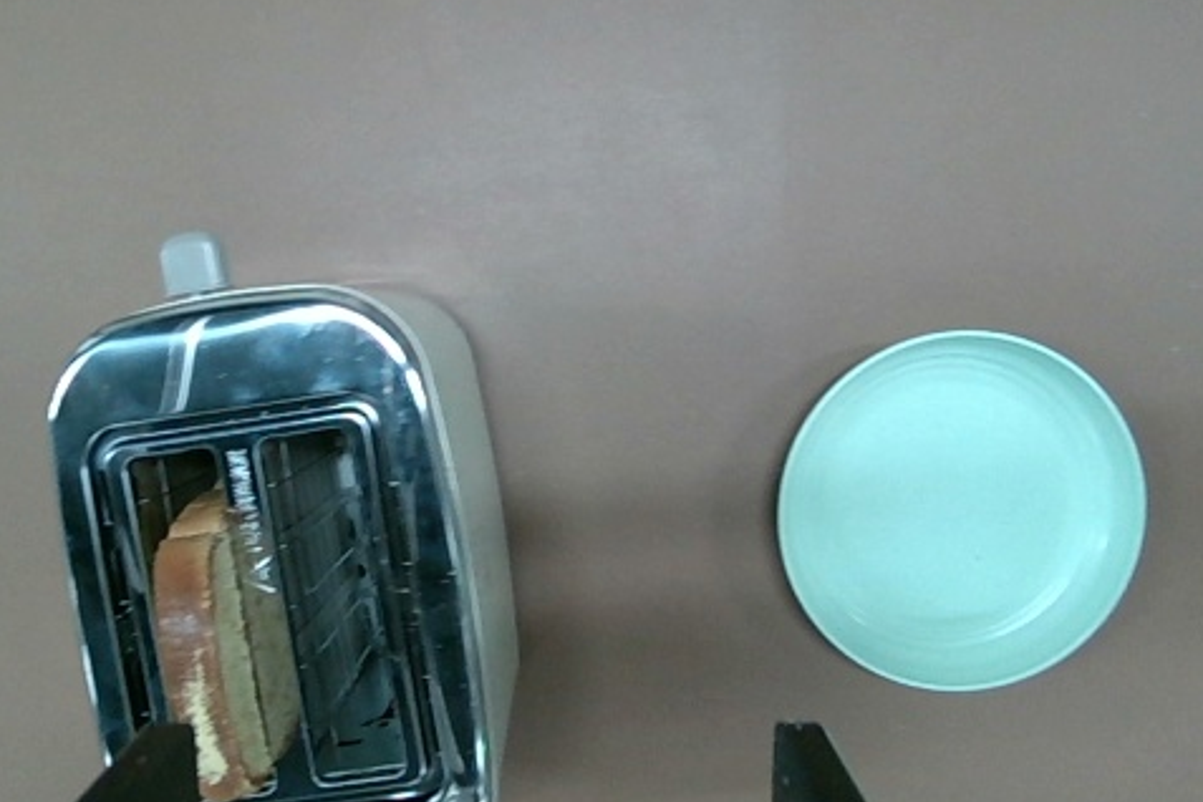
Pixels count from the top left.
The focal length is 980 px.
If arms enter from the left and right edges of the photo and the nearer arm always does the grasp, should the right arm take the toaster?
no
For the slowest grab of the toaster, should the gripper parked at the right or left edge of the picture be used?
right
